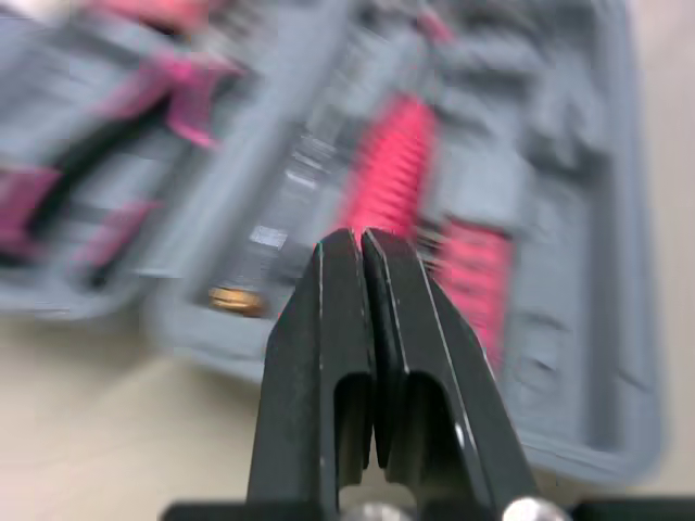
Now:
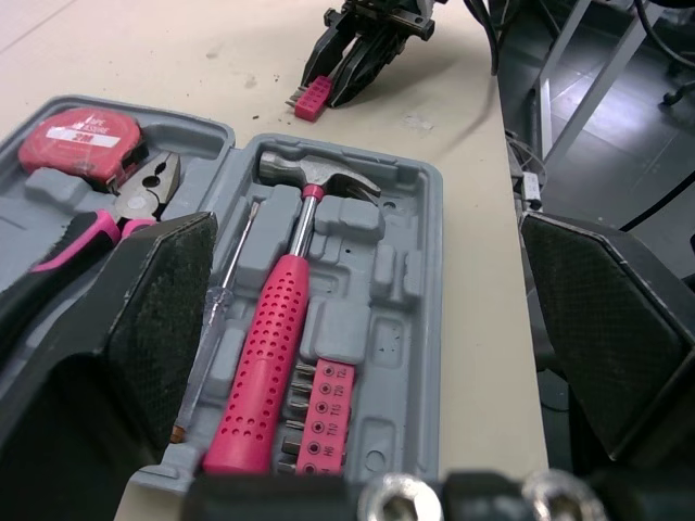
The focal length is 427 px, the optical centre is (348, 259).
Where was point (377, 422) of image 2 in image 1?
[541, 324]
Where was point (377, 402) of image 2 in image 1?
[541, 294]
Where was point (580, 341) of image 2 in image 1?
on the gripper
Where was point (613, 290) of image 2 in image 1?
on the gripper
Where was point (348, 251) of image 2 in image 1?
[492, 104]
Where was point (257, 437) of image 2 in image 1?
hidden
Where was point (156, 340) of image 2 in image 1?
on the gripper
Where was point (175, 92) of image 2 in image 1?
out of view
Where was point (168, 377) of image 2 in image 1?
on the gripper
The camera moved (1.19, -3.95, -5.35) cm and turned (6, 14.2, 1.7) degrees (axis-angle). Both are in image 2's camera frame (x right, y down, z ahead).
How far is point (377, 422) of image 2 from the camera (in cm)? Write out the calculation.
Same point in image 1: (541, 324)
Lens distortion: small
Corrected for the turn = (541, 324) rotated by (-6, -14.2, -1.7) degrees = (429, 360)
Shift in y = 360 - 422 = -62 px
Pixels from centre = 360 - 259 = 101 px
Depth = (focal length * move down - pixels from centre * move ahead) / shift = (427 * (-3.95) - 101 * (-5.35)) / (-62) = (-1686.65 - (-540.35)) / (-62) = -1146.3 / (-62) = 18.5 cm
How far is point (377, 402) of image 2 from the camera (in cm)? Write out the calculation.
Same point in image 1: (541, 294)
Lens distortion: small
Corrected for the turn = (541, 294) rotated by (-6, -14.2, -1.7) degrees = (427, 331)
Shift in y = 331 - 402 = -71 px
Pixels from centre = 331 - 259 = 72 px
Depth = (focal length * move down - pixels from centre * move ahead) / shift = (427 * (-3.95) - 72 * (-5.35)) / (-71) = (-1686.65 - (-385.2)) / (-71) = -1301.45 / (-71) = 18.3 cm
